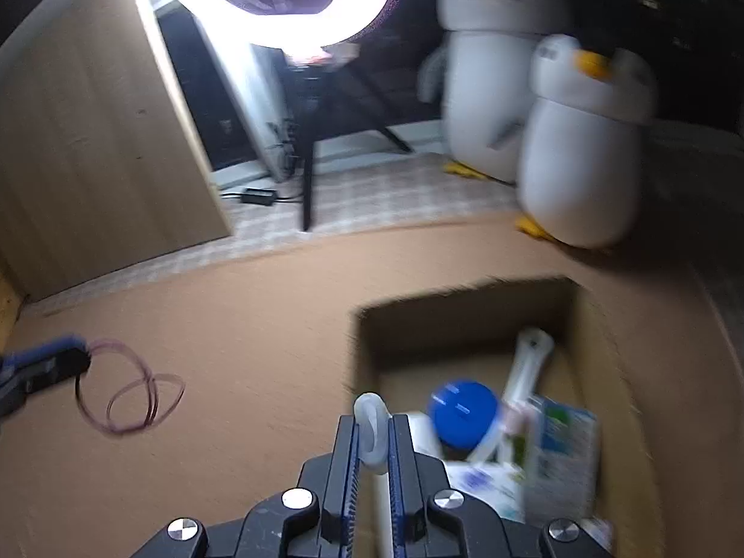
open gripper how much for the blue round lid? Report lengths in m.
0.048 metres

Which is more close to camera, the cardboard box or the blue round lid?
The cardboard box

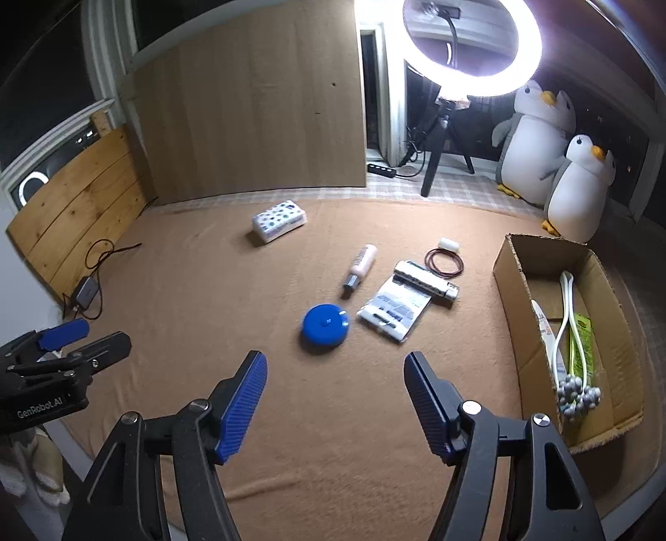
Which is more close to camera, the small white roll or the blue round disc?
The blue round disc

